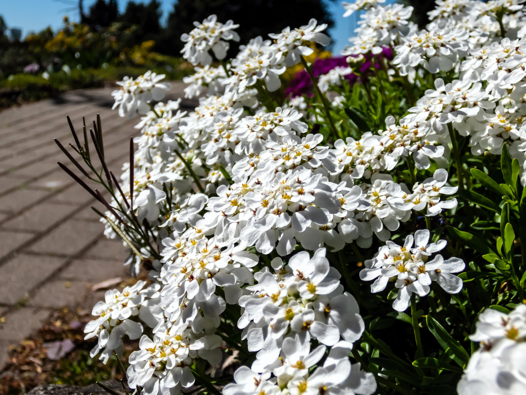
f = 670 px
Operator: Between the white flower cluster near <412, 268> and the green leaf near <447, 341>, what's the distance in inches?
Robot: About 1.2 in.
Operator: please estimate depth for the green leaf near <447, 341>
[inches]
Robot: About 9.8 in.
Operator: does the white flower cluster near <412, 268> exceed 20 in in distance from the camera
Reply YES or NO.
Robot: NO.
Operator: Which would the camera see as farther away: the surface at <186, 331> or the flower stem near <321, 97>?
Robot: The flower stem near <321, 97>.
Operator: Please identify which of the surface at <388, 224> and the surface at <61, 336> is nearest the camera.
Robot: The surface at <388, 224>.
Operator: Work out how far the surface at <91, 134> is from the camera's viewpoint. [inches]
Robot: About 11.6 in.
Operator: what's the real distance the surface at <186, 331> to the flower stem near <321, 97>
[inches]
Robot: About 5.7 in.
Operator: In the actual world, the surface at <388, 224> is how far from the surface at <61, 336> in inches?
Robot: About 11.1 in.
